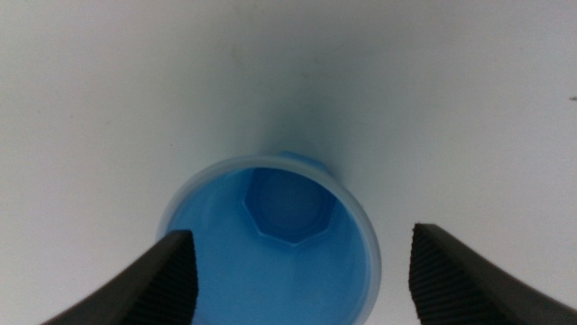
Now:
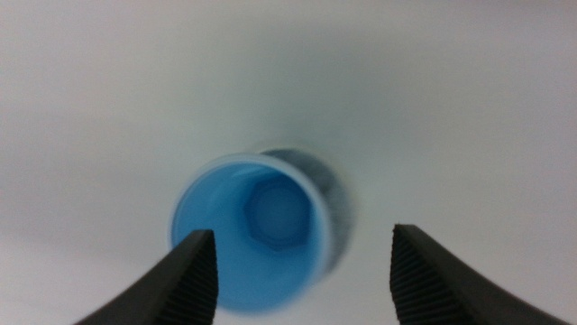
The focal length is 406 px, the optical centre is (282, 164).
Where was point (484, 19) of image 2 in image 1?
out of view
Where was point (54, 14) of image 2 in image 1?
out of view
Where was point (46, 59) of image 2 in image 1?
out of view
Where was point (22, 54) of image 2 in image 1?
out of view
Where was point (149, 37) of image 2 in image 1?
out of view
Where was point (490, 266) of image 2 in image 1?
[63, 121]
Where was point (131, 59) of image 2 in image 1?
out of view
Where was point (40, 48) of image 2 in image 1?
out of view
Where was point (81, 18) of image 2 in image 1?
out of view
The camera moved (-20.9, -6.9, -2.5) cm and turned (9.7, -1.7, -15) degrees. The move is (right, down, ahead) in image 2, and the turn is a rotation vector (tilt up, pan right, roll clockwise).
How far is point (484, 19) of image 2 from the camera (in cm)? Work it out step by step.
Same point in image 1: out of view, so can't triangulate
Depth ≈ 22.8 cm
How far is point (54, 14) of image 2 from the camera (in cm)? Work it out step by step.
Same point in image 1: out of view, so can't triangulate
Depth ≈ 25.4 cm
